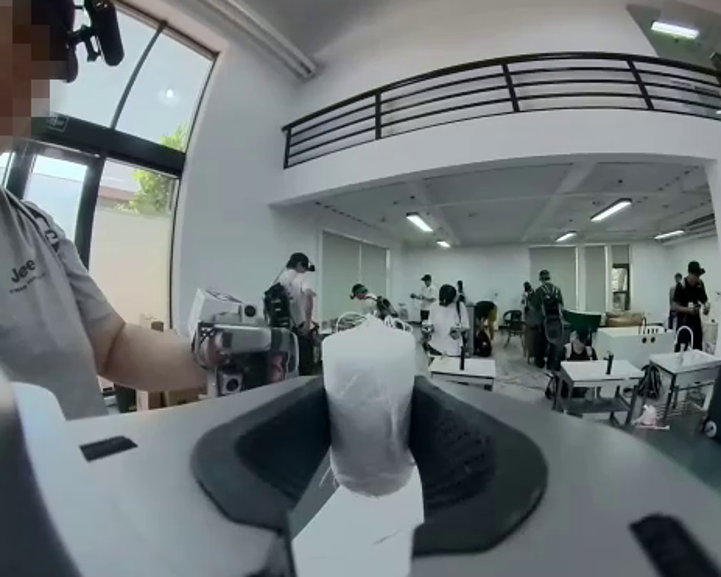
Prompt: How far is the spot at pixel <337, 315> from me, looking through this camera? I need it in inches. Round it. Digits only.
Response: 191

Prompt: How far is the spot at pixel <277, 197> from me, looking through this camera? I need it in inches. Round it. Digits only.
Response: 118

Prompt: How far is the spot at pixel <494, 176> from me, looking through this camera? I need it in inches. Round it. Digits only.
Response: 97

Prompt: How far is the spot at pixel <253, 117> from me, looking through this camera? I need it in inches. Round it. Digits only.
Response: 102

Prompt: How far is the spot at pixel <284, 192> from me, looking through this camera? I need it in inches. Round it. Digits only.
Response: 116

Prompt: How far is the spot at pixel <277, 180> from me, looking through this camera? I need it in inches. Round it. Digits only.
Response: 118

